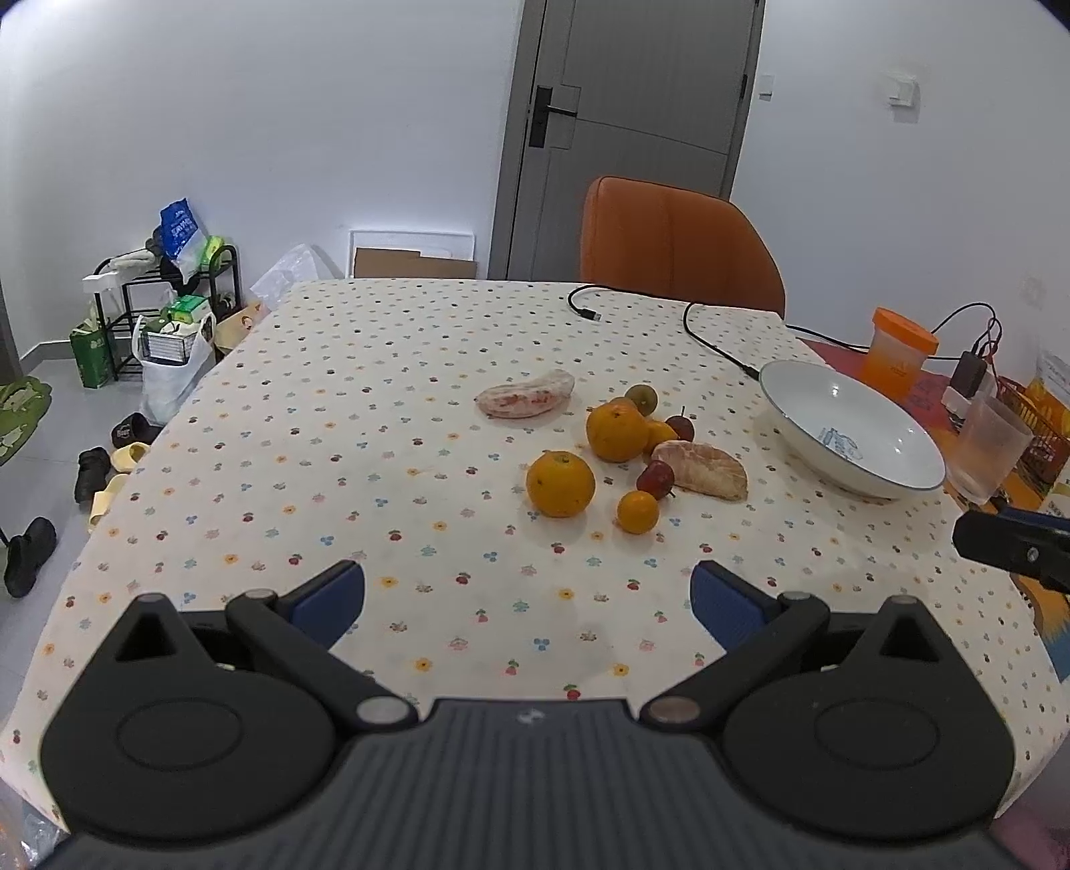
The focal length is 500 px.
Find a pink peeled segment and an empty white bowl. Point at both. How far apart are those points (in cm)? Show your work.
Pink peeled segment: at (525, 395), depth ≈ 36.4 cm
Empty white bowl: at (850, 427), depth ≈ 43.4 cm
Difference in the image plane ≈ 33.2 cm
Depth difference = 43.4 - 36.4 = 7.0 cm
Total distance = √(difference in the image plane² + depth difference²) = √(33.2² + 7.0²) = 33.9 cm
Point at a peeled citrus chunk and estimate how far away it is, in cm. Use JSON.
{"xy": [703, 469], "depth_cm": 32.7}
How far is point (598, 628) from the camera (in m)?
0.230
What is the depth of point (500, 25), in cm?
124.9
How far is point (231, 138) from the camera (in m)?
1.322
